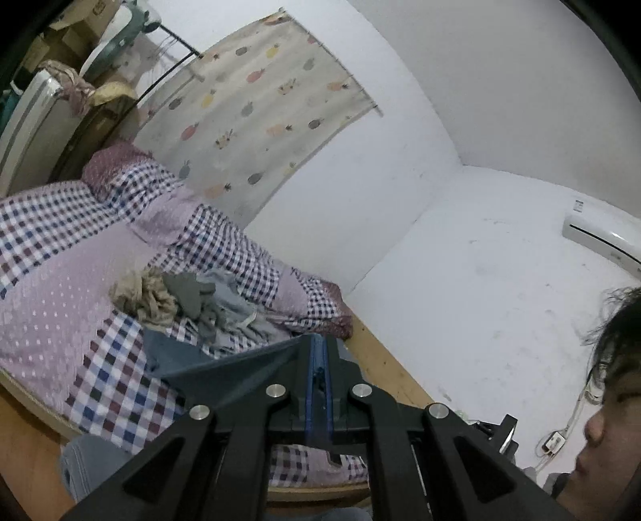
The spot at <369, 300> is at a depth of 2.02 meters.
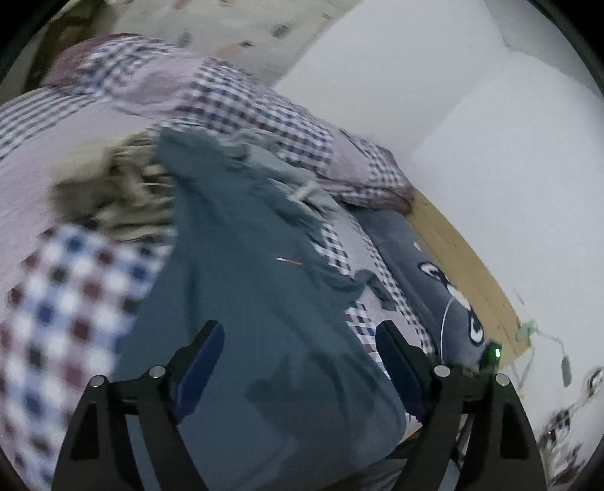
The spot at <429, 91> is at a depth of 1.13 meters.
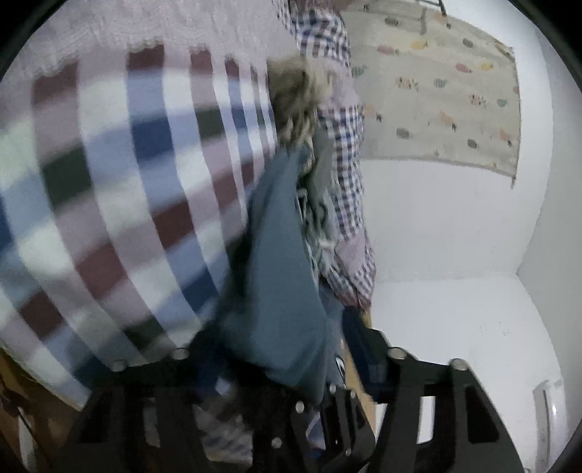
The spot at <228, 142> is at a depth of 0.16 meters.
